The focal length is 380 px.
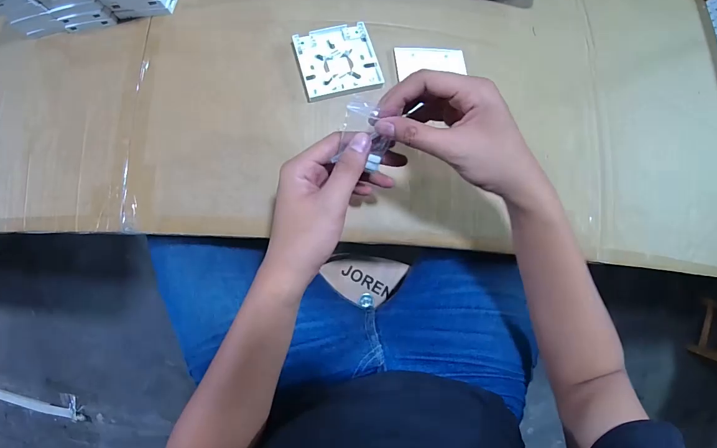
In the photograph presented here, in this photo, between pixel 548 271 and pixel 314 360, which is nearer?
pixel 548 271

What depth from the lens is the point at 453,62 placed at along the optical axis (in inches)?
17.11

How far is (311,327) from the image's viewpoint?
43.8cm

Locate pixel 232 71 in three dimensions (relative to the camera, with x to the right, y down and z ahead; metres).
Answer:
(-0.144, -0.186, 0.415)

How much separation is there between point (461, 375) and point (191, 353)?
1.100 feet

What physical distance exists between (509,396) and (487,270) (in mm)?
164

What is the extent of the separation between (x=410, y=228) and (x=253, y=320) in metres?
0.205

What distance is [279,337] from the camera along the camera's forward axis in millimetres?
331

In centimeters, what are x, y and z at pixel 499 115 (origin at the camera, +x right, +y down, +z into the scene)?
(10.8, -8.4, 26.9)

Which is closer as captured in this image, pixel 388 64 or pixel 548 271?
pixel 548 271

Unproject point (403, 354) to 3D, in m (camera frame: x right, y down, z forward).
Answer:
(0.054, 0.147, 0.416)

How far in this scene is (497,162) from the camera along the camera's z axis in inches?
11.09

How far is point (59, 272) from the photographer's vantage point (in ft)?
3.409

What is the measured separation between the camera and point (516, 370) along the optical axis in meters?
0.431

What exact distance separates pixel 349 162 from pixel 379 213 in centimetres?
13.3

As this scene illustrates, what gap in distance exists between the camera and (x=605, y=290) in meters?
0.995

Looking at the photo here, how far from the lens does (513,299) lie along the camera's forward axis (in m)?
0.455

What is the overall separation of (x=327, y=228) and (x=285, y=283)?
5.7 cm

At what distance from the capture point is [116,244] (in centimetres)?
104.6

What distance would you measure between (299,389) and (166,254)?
0.816 ft
